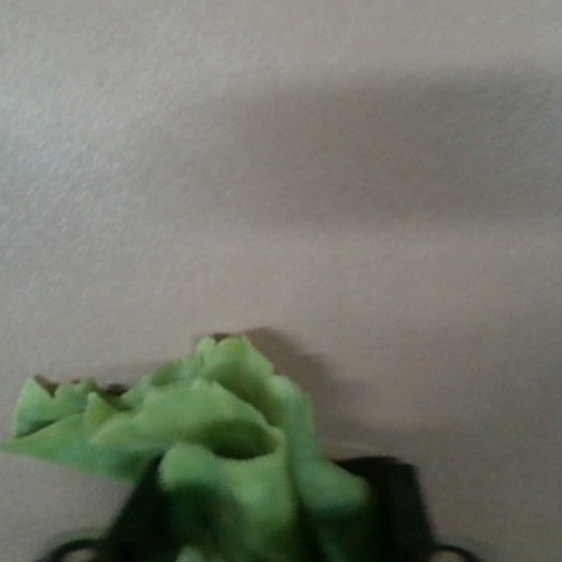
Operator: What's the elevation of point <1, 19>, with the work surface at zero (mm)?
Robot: 0 mm
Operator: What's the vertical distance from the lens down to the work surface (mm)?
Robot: 150 mm
